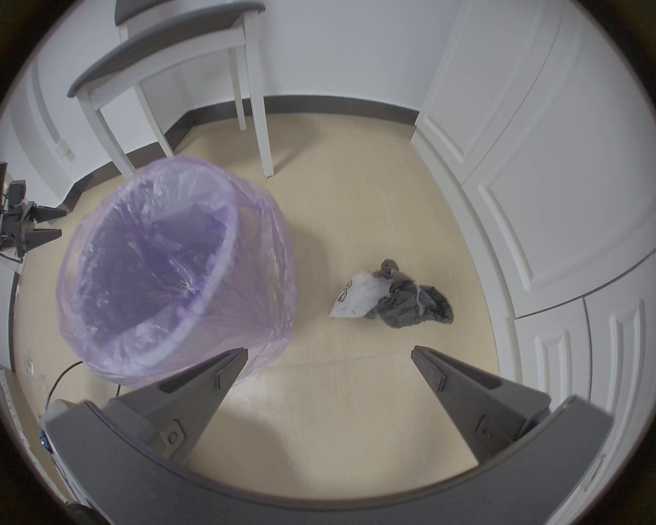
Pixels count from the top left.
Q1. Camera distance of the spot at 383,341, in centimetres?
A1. Around 33.0 centimetres.

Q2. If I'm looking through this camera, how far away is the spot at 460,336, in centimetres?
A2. About 34.4 centimetres.

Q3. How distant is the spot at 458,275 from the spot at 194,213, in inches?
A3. About 22.1 inches, straight-line.

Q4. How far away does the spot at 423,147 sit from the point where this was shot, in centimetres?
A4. 59.1 centimetres or so.

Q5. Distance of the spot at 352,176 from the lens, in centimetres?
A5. I'd say 51.4 centimetres.

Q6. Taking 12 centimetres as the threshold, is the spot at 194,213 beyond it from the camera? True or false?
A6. True

